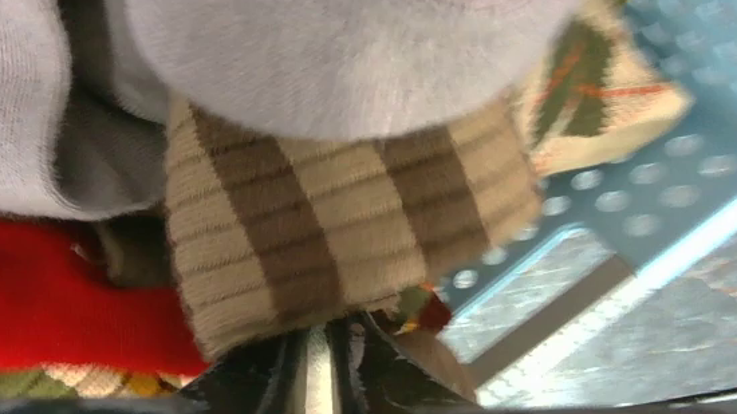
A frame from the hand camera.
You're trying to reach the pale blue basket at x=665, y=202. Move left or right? right
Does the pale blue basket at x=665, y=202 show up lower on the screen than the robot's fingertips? no
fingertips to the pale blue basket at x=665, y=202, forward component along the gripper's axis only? 43 millimetres
